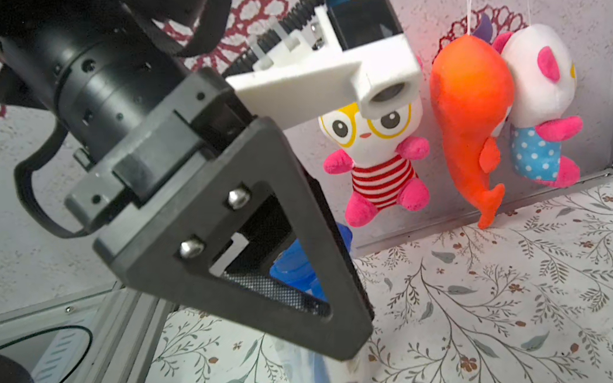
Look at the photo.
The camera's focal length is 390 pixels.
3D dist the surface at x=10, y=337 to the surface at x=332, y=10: 0.61 metres
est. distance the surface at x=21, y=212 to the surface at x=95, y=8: 0.49 metres
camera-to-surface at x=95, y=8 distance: 0.18 metres
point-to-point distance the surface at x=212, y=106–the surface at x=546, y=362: 0.34 metres
